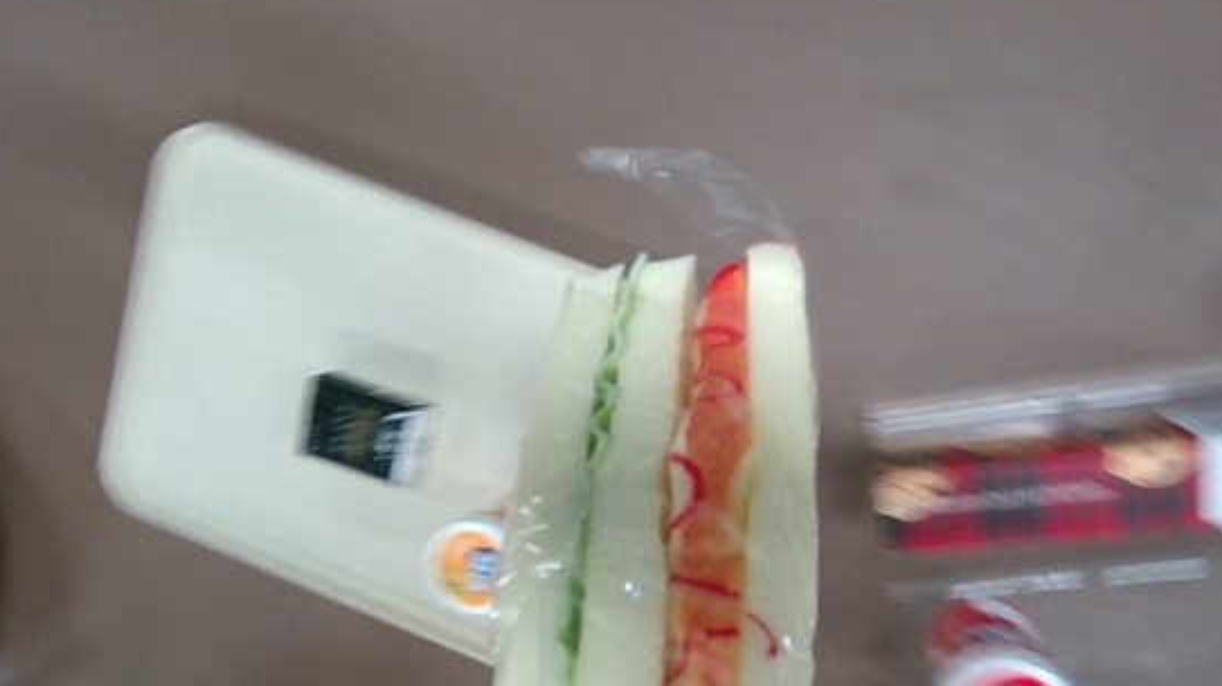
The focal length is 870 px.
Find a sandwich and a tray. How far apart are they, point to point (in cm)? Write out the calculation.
Sandwich: pixel (665, 606), depth ≈ 13.3 cm
Tray: pixel (226, 360), depth ≈ 57.0 cm
Offset in the image plane ≈ 32.6 cm
Depth offset = 57.0 − 13.3 = 43.7 cm
Distance = √(offset in the image plane² + depth offset²) = √(32.6² + 43.7²) = 54.5 cm
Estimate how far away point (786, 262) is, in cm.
18.2
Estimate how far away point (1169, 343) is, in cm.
47.9
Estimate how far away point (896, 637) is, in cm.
53.5
